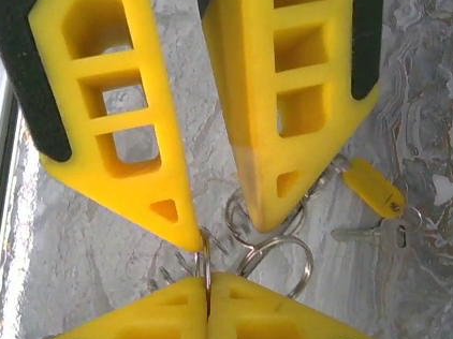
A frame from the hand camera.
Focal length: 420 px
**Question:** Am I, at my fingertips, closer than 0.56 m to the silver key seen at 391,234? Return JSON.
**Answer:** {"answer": true}

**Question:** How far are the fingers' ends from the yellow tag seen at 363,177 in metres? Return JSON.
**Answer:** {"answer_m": 0.219}

